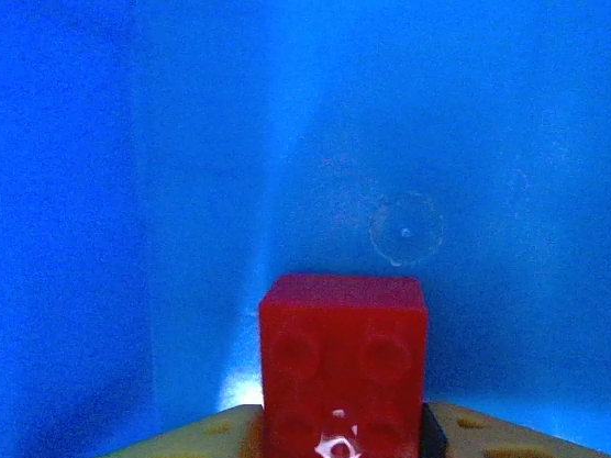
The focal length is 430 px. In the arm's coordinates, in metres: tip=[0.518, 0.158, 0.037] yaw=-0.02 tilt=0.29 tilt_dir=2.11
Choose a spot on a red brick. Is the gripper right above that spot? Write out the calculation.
Red brick: pixel (343, 373)
Where the gripper would land: (342, 427)
Error right in the image ≈ 0.002 m
Error up in the image ≈ 0.017 m
Image right, in the arm's axes = (cos(yaw), sin(yaw)) = (cos(-0.02), sin(-0.02)) = (1.000, -0.020)
Image up, in the arm's axes = (-sin(yaw), cos(yaw)) = (0.020, 1.000)
Move = error right × image right + error up × image up = 0.002 × (1.000, -0.020) + 0.017 × (0.020, 1.000) = (0.002, 0.017) m
Target = tip + move = (0.518, 0.158) + (0.002, 0.017) = (0.520, 0.175) m
Length of the move = √(0.002² + 0.017²) = 0.017 m
Lined up (within 0.02 m)? 0.017 < 0.02, so yes
